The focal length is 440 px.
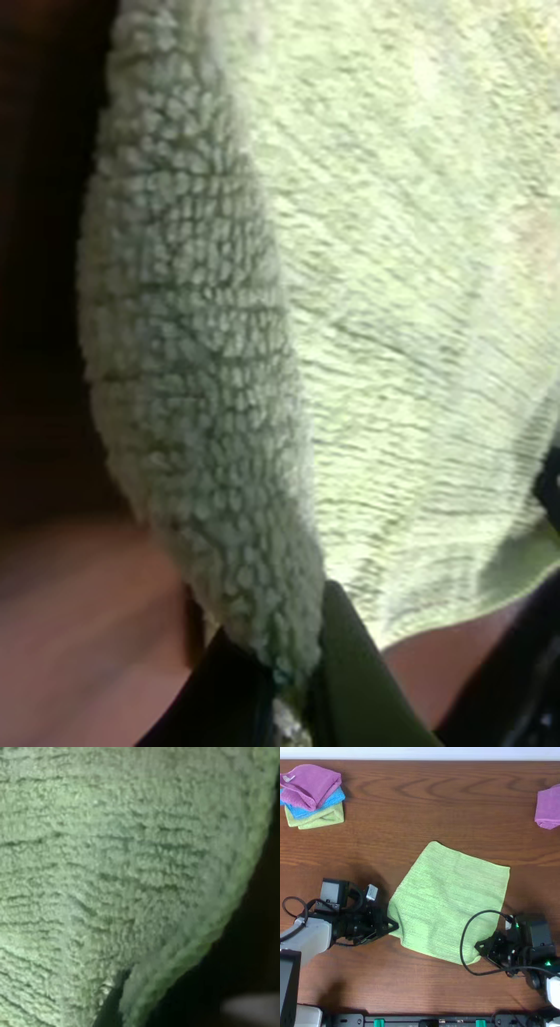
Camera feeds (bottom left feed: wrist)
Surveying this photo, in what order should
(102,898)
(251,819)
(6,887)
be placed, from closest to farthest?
(251,819) < (102,898) < (6,887)

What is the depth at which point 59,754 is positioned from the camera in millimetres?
84

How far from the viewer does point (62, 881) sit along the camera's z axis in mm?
98

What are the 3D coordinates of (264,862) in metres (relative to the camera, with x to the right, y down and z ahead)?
(0.019, -0.004, 0.067)

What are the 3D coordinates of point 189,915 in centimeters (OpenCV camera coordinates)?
(0.9, 0.5, 7.9)

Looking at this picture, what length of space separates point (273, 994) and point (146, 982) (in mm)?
24

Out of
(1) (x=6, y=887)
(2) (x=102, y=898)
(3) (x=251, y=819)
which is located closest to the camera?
(3) (x=251, y=819)

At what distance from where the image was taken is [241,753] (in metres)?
0.06

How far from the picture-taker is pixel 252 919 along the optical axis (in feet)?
0.24

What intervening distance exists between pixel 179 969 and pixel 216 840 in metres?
0.03

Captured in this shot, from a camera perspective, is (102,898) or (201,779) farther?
(102,898)

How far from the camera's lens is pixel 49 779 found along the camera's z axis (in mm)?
89

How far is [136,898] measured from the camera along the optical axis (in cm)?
8.5

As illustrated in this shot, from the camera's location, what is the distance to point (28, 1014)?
126 mm

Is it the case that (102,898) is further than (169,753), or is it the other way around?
(102,898)

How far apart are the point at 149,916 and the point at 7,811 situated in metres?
0.04

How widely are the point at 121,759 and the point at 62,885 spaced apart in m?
0.04

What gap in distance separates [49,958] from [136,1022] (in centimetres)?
4.0

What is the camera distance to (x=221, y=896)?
0.241 feet

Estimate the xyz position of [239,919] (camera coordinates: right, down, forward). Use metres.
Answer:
(0.017, 0.005, 0.074)

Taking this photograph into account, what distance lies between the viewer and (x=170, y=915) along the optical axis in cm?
8.1

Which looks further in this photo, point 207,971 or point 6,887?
point 6,887
